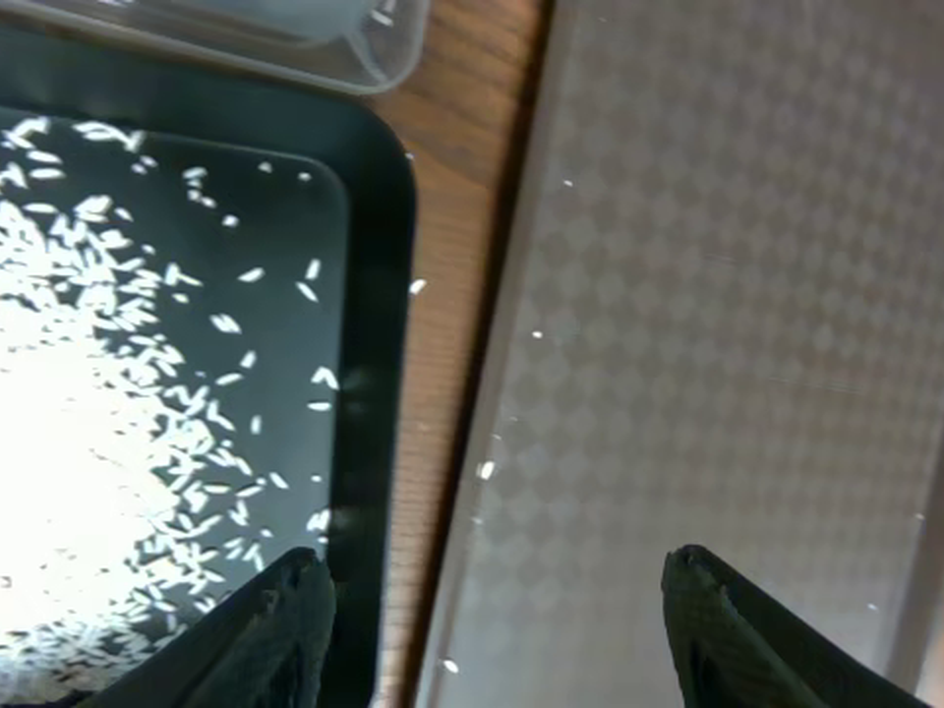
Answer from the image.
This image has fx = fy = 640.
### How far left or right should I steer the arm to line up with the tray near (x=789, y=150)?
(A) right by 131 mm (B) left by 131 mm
A

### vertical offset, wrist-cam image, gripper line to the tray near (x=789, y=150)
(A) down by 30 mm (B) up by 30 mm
B

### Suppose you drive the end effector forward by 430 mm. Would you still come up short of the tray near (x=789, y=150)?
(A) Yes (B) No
B

